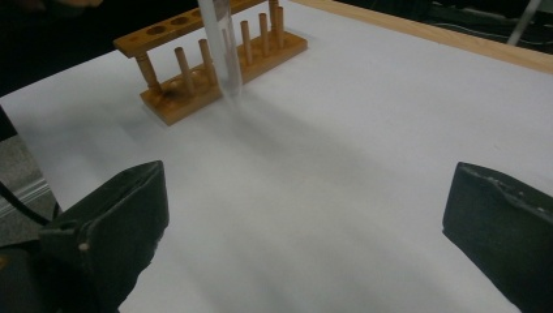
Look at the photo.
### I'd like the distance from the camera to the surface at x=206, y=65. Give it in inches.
13 inches.

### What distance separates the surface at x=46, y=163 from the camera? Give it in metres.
0.30 metres.

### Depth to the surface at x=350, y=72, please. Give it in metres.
0.38 metres.

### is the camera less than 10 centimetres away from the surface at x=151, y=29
No.

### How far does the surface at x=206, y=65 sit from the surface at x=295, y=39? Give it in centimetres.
16 centimetres.

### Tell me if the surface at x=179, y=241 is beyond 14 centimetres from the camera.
Yes.

